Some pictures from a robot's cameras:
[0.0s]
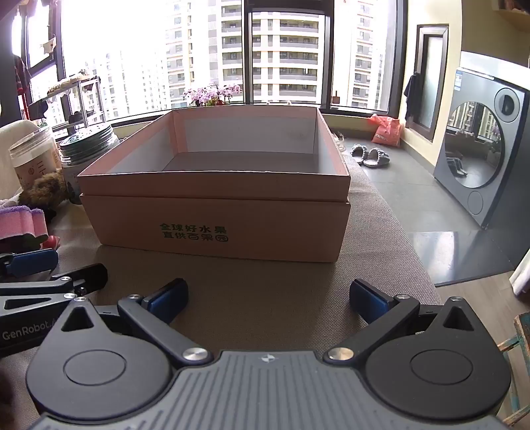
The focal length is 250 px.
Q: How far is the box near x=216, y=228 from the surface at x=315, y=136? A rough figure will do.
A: About 213 mm
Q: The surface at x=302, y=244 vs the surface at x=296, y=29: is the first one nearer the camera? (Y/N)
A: Y
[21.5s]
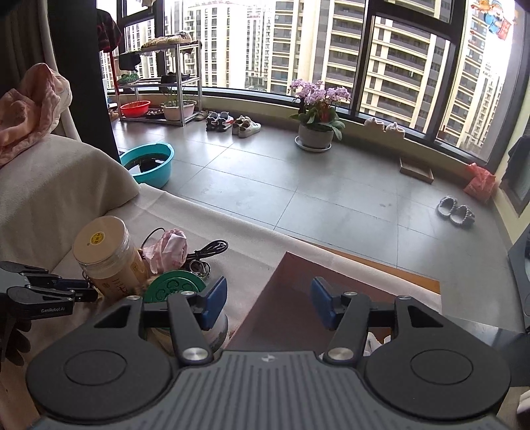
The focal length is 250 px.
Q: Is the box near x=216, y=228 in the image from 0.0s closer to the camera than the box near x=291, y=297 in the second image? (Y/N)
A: Y
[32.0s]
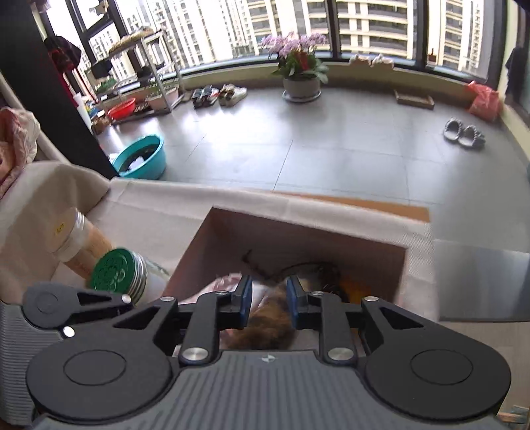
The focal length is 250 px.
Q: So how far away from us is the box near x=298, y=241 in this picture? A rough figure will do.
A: About 244 mm
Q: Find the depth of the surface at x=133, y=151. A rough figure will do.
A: About 1388 mm
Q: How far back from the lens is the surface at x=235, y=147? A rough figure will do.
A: About 1363 mm
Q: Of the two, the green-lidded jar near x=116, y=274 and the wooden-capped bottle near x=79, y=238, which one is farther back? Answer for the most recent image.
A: The wooden-capped bottle
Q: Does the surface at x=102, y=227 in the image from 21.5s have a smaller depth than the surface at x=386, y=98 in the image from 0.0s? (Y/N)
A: Y
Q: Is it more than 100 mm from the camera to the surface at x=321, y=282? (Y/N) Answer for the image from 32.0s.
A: Y
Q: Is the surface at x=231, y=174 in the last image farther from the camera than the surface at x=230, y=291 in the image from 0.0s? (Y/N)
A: Y
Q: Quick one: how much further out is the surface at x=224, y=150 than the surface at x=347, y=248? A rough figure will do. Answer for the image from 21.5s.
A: About 603 mm
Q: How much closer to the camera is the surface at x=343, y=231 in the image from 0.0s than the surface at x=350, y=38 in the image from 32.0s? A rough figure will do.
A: 1266 mm
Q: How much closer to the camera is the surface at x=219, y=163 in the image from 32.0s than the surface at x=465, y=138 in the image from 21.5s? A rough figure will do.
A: 203 mm
